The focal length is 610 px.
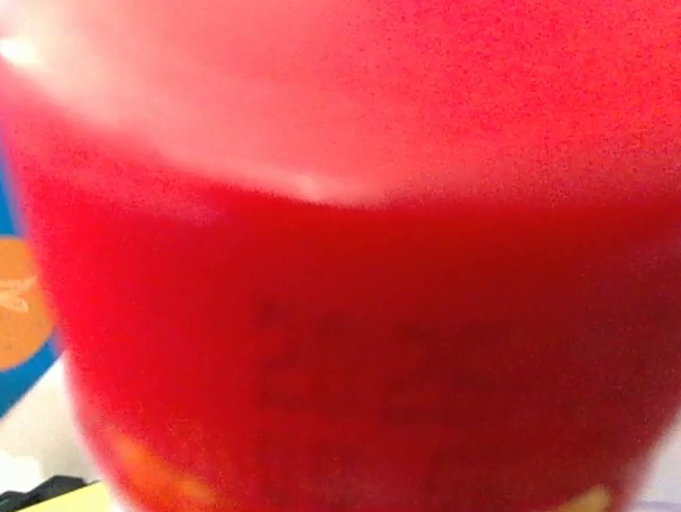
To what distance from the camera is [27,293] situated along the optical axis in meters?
0.697

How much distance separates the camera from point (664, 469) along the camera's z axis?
518 mm

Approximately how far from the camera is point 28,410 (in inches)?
28.86

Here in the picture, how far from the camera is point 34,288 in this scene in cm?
70.2

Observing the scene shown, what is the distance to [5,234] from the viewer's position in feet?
2.183

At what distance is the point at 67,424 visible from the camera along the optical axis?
77.6 cm
